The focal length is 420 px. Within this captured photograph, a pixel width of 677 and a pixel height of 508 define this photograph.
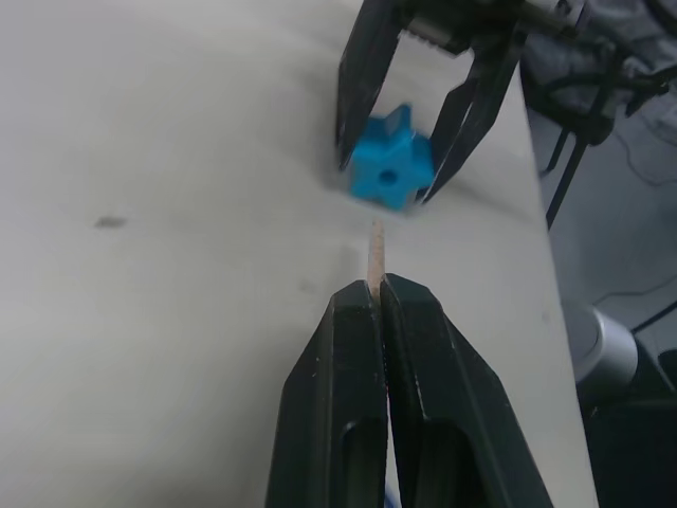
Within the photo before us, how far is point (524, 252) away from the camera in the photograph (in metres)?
0.188

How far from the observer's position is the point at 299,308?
0.131m

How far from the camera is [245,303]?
0.413 feet

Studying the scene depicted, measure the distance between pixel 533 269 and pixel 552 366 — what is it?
0.151 feet

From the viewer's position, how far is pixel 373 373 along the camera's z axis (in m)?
0.062

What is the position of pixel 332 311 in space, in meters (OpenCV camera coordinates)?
(0.000, 0.011, 0.073)

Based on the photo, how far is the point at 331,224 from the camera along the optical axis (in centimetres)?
15.8

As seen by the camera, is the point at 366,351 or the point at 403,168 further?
the point at 403,168

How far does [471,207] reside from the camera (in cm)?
19.4

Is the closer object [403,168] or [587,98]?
[403,168]

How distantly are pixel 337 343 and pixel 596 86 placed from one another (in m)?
1.125

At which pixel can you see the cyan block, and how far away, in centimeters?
(388, 173), 16.0 centimeters

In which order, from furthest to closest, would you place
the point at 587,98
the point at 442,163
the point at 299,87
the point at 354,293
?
1. the point at 587,98
2. the point at 299,87
3. the point at 442,163
4. the point at 354,293

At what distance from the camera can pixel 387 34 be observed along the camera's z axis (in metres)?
0.154

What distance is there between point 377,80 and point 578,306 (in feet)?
0.935

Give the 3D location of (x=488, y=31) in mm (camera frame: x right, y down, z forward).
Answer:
(60, -85, 163)

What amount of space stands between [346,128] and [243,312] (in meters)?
0.074

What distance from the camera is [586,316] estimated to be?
33.2cm
